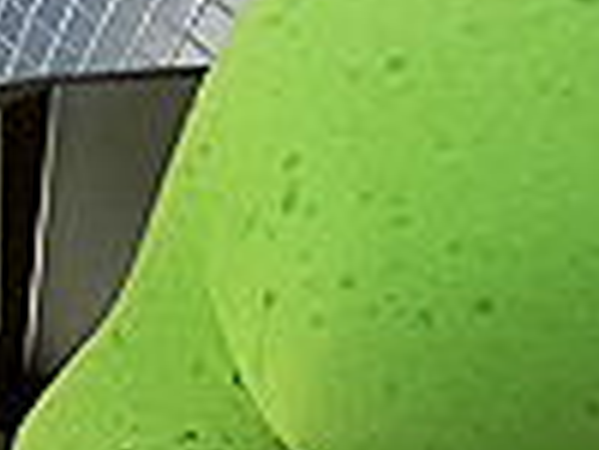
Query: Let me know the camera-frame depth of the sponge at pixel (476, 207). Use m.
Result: approx. 0.066m
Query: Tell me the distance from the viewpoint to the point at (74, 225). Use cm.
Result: approx. 41.2cm
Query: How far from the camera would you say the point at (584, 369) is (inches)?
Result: approx. 2.6in
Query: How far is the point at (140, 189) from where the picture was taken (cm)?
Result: approx. 39.6cm
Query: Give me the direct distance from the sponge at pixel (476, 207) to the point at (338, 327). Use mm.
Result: approx. 26mm
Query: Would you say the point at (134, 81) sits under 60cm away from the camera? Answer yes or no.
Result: yes
